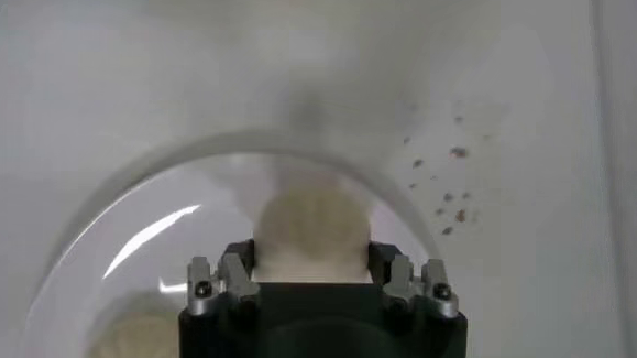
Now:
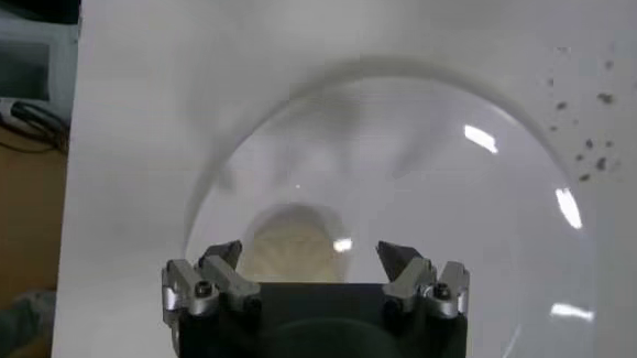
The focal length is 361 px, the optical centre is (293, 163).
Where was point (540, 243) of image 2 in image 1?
hidden
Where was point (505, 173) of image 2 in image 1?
hidden
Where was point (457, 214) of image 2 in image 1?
hidden
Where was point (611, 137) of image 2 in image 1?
[467, 188]
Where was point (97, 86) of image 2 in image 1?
out of view
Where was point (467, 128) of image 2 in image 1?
hidden
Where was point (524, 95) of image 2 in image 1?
[381, 156]
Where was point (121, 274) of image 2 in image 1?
out of view
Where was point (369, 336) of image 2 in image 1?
on the gripper
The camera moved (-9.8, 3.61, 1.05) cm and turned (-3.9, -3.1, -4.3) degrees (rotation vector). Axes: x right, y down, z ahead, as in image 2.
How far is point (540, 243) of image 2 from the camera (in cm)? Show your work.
Match in image 1: hidden, so can't triangulate
Depth by eye ~ 29.5 cm
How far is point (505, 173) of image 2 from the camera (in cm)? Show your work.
Match in image 1: hidden, so can't triangulate
Depth by eye ~ 29.2 cm
